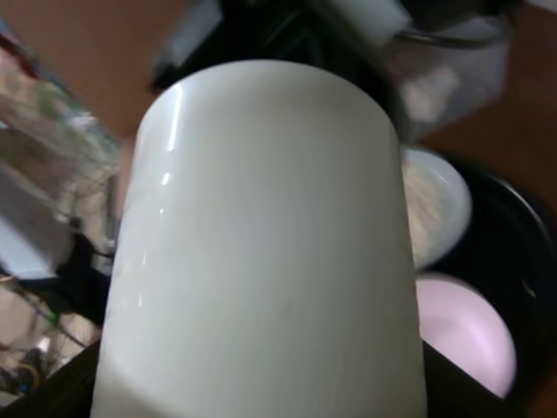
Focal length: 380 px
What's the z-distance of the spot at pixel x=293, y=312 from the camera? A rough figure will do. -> 6 cm
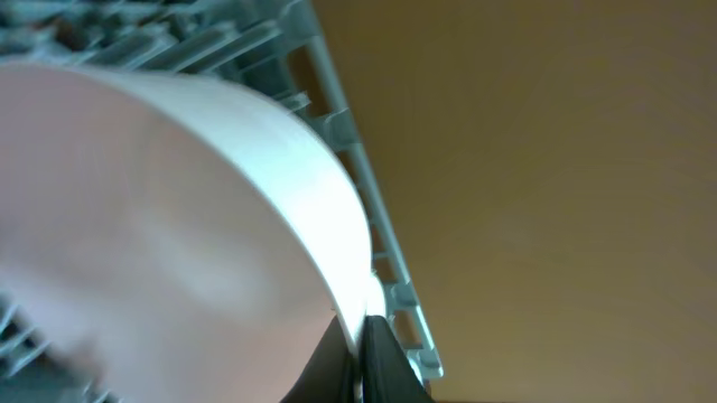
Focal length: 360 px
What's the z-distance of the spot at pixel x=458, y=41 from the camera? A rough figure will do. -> 32 cm
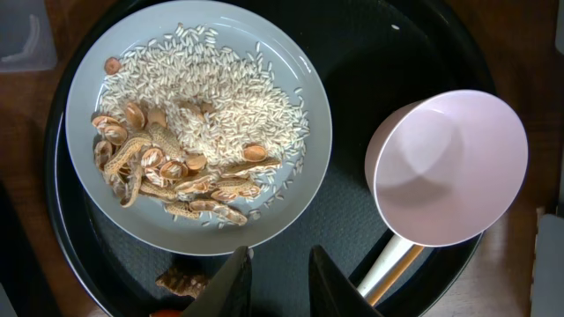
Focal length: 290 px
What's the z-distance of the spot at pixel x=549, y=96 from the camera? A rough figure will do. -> 26 cm
